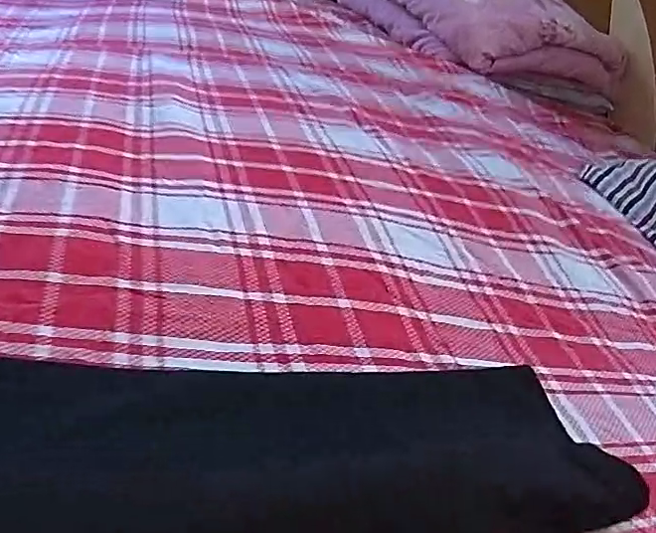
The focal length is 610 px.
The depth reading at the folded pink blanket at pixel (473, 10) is 0.978 meters.
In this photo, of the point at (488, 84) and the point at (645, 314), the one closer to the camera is the point at (645, 314).
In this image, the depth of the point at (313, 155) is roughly 0.521 meters.
